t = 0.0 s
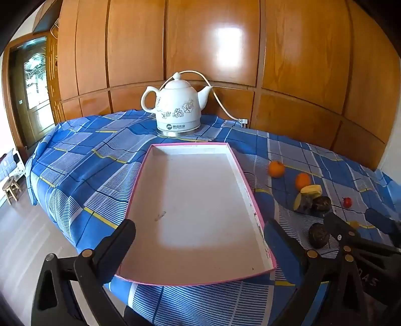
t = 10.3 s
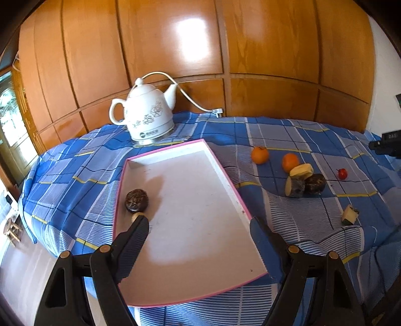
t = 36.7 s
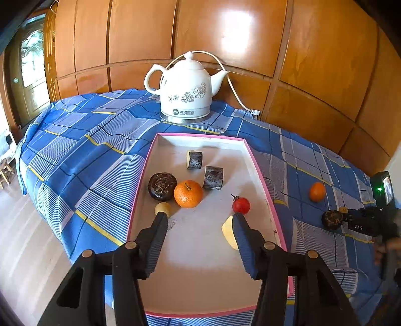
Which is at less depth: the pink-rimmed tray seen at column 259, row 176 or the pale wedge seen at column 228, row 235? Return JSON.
{"result": "pale wedge"}
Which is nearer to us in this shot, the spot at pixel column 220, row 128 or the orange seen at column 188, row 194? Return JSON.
{"result": "orange seen at column 188, row 194"}
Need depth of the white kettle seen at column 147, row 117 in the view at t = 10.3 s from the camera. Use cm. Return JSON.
{"result_cm": 39.4}
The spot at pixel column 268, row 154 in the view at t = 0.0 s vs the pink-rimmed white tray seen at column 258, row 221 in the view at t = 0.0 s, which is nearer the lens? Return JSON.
{"result": "pink-rimmed white tray seen at column 258, row 221 in the view at t = 0.0 s"}
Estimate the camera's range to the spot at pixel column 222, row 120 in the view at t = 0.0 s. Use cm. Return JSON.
{"result_cm": 59.1}
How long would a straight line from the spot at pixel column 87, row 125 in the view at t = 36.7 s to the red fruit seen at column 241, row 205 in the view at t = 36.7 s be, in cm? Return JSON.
{"result_cm": 49.4}
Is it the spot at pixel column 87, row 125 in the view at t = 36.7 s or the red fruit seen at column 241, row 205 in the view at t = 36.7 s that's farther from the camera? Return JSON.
{"result": "spot at pixel column 87, row 125 in the view at t = 36.7 s"}
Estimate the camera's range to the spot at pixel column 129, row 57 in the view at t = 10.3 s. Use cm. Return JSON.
{"result_cm": 43.3}
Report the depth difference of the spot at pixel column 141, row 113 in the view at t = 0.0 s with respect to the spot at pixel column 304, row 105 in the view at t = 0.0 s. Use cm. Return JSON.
{"result_cm": 23.5}
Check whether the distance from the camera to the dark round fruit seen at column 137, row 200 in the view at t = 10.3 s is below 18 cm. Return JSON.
{"result": false}
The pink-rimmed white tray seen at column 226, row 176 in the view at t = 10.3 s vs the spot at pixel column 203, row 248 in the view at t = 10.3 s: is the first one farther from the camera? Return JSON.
{"result": true}
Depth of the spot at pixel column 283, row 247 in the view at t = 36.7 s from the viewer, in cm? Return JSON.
{"result_cm": 15.7}
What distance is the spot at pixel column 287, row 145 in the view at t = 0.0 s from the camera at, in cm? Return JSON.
{"result_cm": 45.9}
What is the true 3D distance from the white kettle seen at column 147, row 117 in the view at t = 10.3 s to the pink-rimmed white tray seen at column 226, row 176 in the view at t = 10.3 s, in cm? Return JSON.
{"result_cm": 28.4}
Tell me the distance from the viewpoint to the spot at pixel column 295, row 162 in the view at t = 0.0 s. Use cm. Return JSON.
{"result_cm": 38.2}
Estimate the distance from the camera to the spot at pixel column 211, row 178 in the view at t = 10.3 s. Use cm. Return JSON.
{"result_cm": 28.8}
